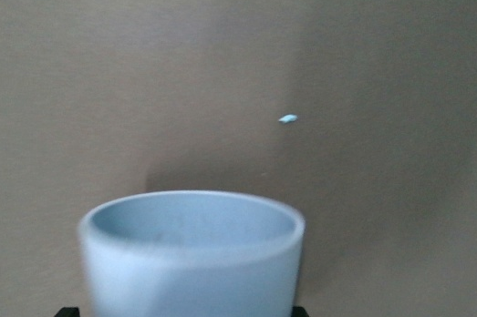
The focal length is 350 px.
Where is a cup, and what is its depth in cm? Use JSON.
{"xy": [191, 270], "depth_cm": 10.1}
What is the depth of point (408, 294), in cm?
17.6
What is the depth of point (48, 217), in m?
0.172
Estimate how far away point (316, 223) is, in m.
0.172
